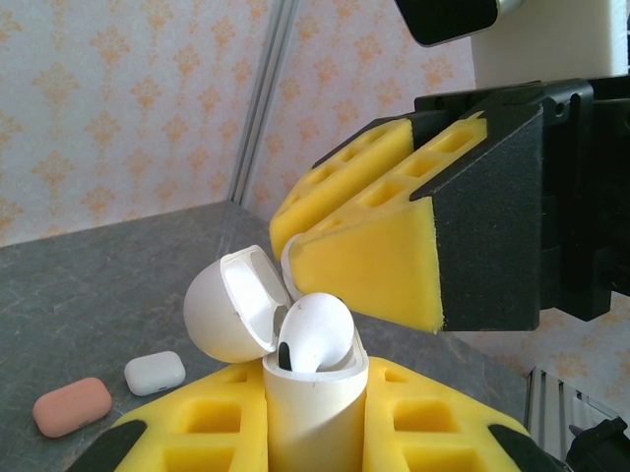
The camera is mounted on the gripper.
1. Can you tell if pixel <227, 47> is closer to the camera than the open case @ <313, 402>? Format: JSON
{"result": false}
